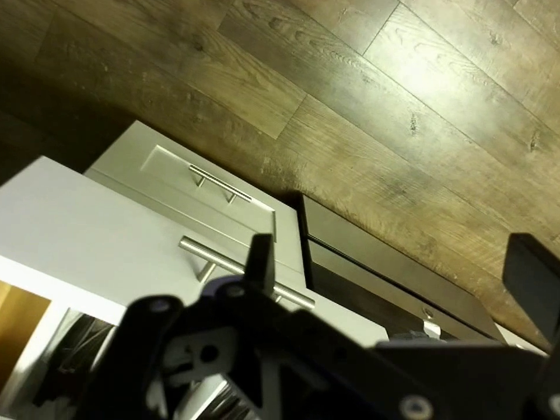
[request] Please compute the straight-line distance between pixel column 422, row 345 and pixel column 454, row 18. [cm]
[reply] About 115.7 cm.
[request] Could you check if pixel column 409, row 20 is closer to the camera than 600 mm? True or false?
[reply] False.
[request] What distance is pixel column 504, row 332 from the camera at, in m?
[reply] About 1.424 m.
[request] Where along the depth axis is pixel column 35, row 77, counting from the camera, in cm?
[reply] About 109.9 cm.
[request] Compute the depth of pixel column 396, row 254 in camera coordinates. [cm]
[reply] About 130.2 cm.
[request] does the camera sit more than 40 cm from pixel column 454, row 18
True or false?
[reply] True.
